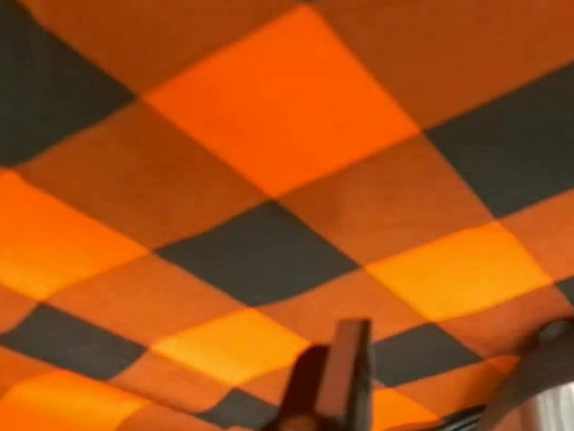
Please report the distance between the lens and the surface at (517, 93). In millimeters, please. About 152 millimeters.
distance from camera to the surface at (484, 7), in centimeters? I'd estimate 13.5 centimeters.
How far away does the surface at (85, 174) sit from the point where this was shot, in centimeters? Roughly 18.4 centimeters.
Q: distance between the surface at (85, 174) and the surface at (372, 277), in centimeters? Around 7.9 centimeters, point to point.
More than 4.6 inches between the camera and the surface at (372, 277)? Yes
